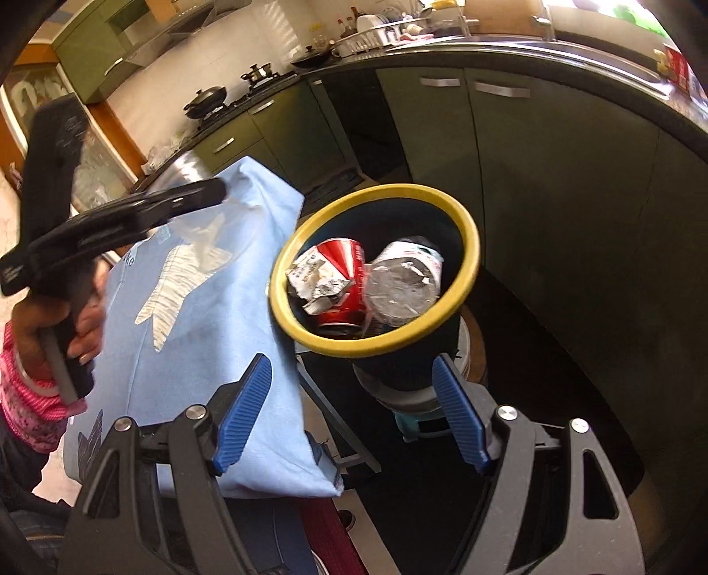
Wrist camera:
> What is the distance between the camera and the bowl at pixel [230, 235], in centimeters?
The camera is 31.7 centimeters from the bowl at pixel [230, 235].
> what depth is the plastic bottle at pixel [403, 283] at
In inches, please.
Estimated at 8.3 inches.
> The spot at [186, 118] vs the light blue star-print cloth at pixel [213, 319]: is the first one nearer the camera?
no
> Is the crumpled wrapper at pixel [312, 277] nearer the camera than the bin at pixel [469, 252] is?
no
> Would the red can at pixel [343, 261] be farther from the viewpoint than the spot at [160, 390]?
yes
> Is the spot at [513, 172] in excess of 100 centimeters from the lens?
no
